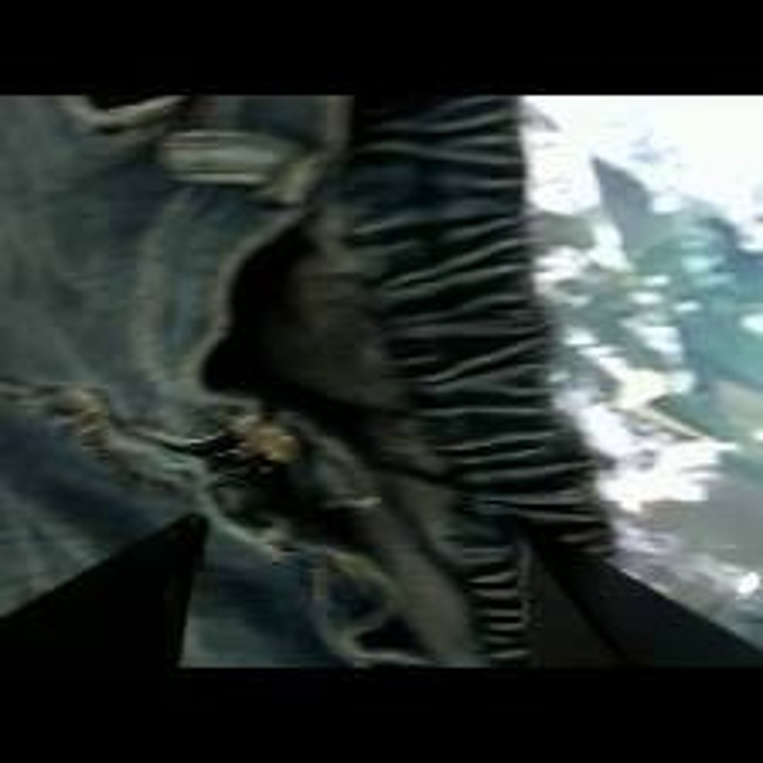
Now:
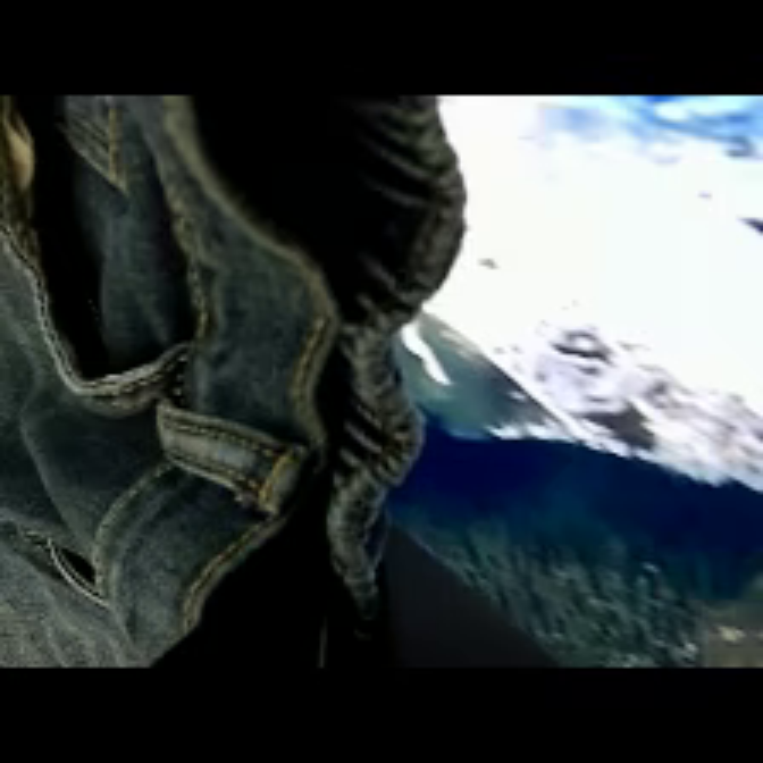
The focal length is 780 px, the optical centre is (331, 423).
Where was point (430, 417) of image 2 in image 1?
out of view
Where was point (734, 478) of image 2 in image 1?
out of view
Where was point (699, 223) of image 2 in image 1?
out of view
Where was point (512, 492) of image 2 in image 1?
out of view
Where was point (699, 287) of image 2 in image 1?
out of view
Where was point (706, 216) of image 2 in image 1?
out of view
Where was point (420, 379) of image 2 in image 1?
out of view
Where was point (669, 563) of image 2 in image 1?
out of view
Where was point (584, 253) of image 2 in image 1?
out of view
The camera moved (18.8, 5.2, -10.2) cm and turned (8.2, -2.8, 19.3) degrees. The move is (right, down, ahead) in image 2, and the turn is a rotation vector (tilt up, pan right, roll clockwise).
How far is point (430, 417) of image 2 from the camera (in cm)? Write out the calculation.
Match in image 1: out of view, so can't triangulate
Depth by eye ≈ 23.9 cm
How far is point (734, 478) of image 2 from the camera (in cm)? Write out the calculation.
Match in image 1: out of view, so can't triangulate
Depth by eye ≈ 20.3 cm
